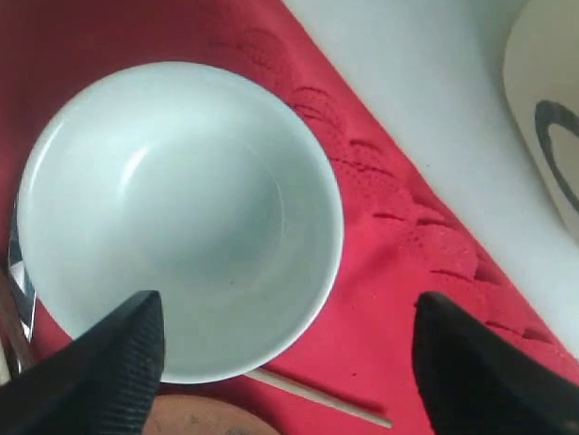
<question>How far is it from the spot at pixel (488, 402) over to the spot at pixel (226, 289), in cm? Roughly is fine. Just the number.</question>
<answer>17</answer>
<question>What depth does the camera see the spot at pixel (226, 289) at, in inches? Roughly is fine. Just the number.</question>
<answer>9</answer>
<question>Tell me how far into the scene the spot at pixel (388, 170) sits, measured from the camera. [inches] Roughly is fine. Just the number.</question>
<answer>9</answer>
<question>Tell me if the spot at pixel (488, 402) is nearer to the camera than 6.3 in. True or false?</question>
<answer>True.</answer>
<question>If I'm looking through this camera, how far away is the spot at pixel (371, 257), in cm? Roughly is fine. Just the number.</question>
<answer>23</answer>
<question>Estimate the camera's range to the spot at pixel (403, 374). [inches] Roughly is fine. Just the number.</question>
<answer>10</answer>
